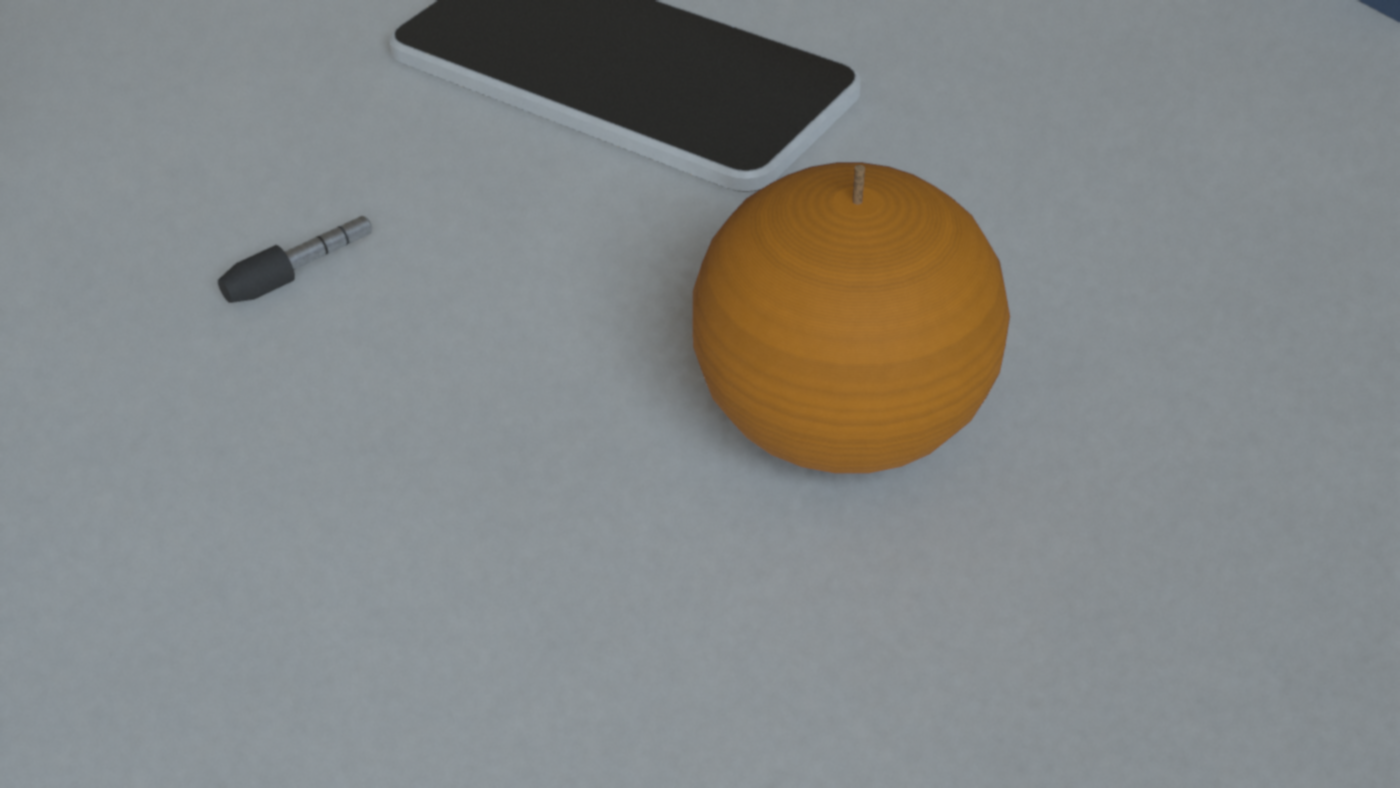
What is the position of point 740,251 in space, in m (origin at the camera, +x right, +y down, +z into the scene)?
(0.010, -0.036, 0.432)

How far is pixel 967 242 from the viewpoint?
0.43 metres

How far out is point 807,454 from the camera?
1.436 ft

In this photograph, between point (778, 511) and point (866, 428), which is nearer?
point (866, 428)

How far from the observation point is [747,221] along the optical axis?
436 mm

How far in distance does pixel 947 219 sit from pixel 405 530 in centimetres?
16.2

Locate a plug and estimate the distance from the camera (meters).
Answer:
[283,264], 0.518 meters

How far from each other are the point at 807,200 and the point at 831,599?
101 millimetres

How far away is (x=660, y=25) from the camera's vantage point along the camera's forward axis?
618mm

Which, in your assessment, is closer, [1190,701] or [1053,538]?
[1190,701]

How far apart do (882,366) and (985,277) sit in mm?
38

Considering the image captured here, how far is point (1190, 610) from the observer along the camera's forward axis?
432 millimetres

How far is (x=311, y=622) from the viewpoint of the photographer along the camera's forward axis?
1.414ft

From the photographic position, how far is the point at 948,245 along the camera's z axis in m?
0.43

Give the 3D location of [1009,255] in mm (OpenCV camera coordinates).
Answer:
(96, -43, 535)

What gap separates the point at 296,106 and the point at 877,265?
0.27 metres

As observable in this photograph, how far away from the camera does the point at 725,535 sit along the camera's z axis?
0.45 meters

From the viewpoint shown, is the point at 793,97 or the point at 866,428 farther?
the point at 793,97
